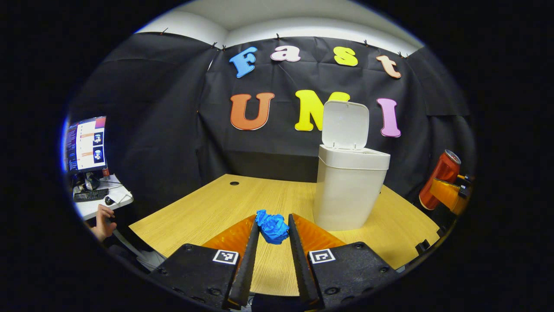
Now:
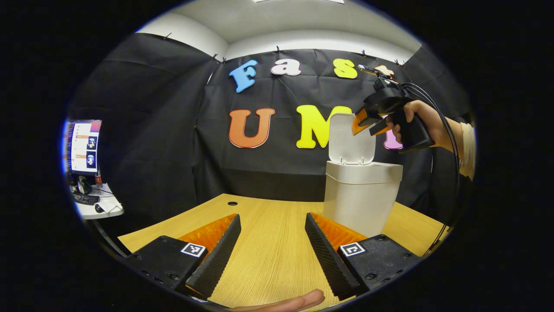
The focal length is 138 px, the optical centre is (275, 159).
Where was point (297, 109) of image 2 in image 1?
[296, 93]
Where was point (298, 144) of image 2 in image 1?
[297, 127]
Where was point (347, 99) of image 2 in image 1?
[346, 86]
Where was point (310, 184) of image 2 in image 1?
[305, 165]
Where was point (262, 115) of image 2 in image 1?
[262, 99]
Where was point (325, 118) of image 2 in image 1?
[323, 103]
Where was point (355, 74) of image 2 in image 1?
[355, 62]
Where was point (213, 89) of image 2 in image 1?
[213, 75]
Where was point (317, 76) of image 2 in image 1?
[317, 62]
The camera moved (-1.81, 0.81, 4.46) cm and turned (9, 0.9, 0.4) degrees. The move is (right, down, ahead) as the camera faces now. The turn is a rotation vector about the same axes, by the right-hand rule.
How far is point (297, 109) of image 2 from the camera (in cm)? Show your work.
In image 1: (296, 93)
Lens distortion: too large to triangulate
Depth ≈ 75.5 cm
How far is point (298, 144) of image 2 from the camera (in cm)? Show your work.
In image 1: (297, 127)
Lens distortion: too large to triangulate
Depth ≈ 74.8 cm
